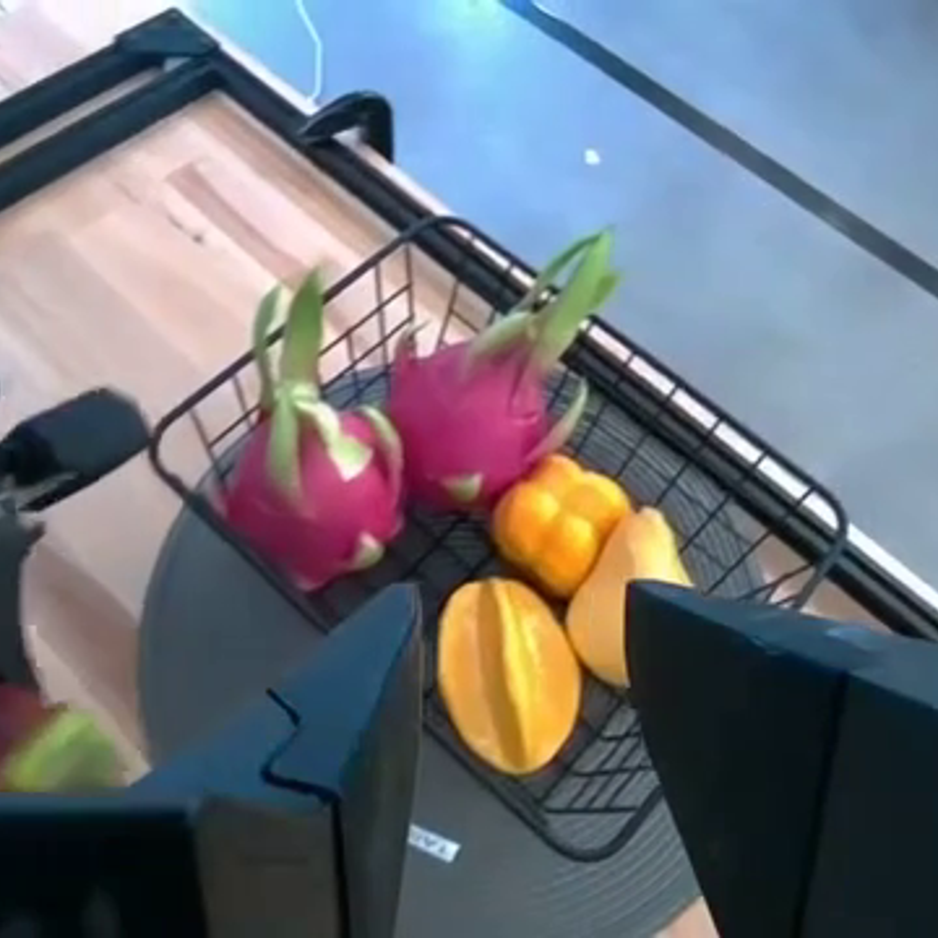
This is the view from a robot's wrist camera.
If I nudge the gripper to the left, will it move toward the small white label at pixel (441, 848)?
A. Yes B. No
Answer:
A
Would the gripper be moving away from the yellow pear at pixel (637, 556) if it shifted to the right?
A. No B. Yes
Answer:
A
Which way — right or left — should the gripper move to back off from the dragon fruit at pixel (313, 493)?
A. left B. right
Answer:
B
